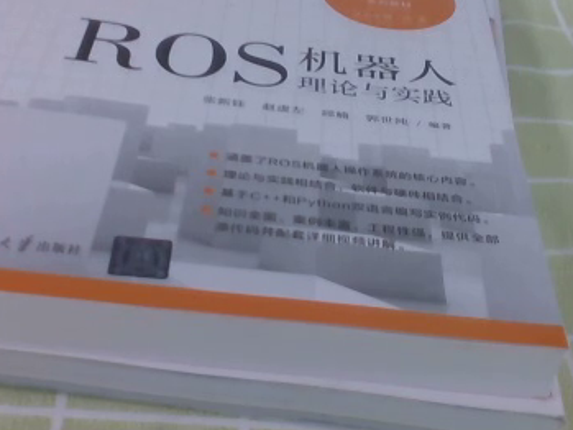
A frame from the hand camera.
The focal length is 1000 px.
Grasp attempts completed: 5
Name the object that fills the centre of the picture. A book
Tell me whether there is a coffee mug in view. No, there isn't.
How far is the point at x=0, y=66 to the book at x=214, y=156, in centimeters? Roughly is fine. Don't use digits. Nine centimetres
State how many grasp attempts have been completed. 5 grasp attempts have been completed.
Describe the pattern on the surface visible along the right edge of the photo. It is pale green with lighter crossing lines that form a checked pattern.
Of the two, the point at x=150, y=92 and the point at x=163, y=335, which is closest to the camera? The point at x=163, y=335
